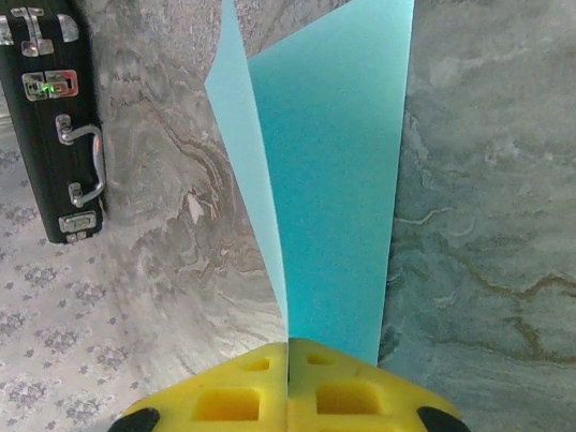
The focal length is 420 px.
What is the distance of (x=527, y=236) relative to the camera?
8.7cm

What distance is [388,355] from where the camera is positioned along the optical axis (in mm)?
137

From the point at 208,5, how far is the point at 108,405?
0.70 m

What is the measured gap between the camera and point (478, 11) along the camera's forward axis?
81mm

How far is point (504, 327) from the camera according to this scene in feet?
0.32

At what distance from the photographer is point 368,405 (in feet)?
0.24

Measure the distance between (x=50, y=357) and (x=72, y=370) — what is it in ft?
0.13

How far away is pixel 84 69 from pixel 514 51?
0.37 meters

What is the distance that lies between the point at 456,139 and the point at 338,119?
0.04 meters

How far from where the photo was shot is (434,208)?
0.343 feet

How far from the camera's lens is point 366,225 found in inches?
4.85

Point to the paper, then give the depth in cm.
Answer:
[336, 182], 12.5 cm

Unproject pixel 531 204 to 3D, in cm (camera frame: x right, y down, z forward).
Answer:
(4.9, -0.2, 8.4)

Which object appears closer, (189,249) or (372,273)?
(372,273)

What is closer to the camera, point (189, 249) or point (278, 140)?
point (278, 140)

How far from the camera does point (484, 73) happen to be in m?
0.08

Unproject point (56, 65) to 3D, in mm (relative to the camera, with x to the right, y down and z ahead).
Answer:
(-193, -125, 341)

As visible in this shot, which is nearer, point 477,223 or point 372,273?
point 477,223
